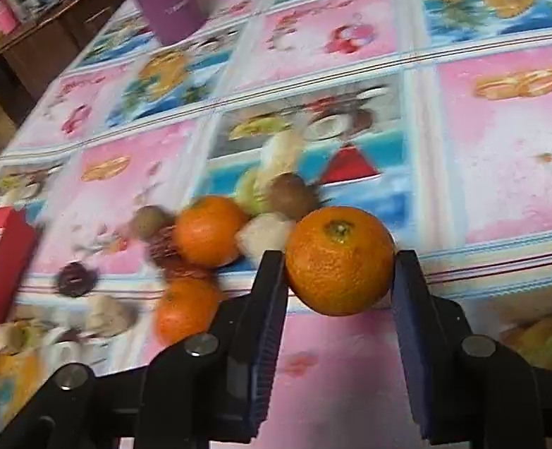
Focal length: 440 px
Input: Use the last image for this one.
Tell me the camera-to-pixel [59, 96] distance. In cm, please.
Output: roughly 46.2 centimeters
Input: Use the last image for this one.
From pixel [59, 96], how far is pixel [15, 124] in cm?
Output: roughly 180.1 centimeters
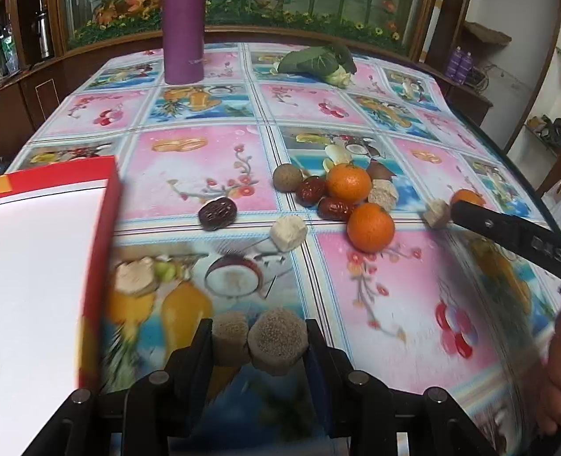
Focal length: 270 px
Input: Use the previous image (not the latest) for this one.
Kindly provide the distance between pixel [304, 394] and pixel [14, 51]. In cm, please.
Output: roughly 179.2 centimeters
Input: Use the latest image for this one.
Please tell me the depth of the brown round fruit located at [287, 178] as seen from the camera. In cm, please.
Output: roughly 20.1 centimeters
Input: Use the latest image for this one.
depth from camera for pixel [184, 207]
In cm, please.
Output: roughly 18.8 centimeters
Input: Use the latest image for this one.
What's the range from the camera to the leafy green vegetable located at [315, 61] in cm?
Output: roughly 40.7 centimeters
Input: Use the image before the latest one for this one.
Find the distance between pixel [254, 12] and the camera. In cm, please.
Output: roughly 40.0 centimeters
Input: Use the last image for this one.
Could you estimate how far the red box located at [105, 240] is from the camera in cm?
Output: roughly 14.6 centimeters
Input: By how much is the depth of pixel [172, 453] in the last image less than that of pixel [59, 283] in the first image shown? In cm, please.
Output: 14.8 centimeters
